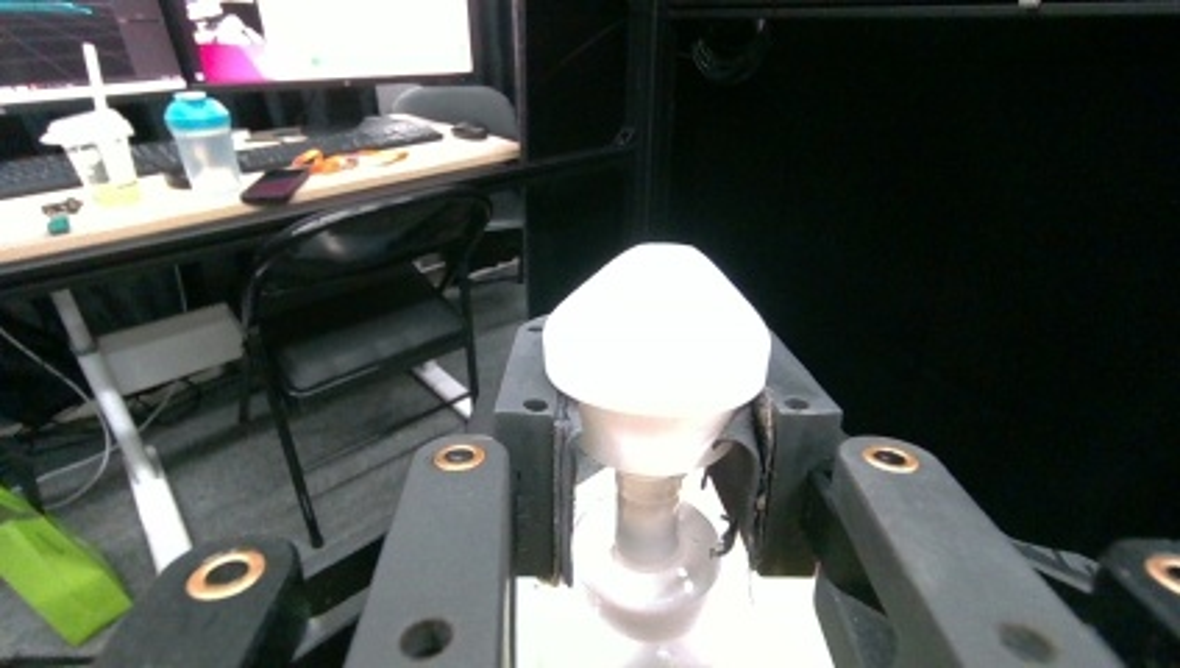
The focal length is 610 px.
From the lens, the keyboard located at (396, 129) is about 141.5cm away.
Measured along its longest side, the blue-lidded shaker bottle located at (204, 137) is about 15.3cm.
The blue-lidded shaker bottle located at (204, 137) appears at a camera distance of 95.4cm.
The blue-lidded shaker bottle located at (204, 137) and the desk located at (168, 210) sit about 12.9cm from each other.
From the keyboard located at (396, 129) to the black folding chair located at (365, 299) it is 42.1cm.
